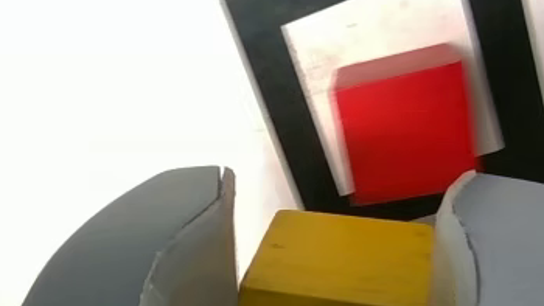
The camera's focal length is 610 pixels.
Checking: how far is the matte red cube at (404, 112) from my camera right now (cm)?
18.4 cm
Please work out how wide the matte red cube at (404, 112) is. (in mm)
38 mm
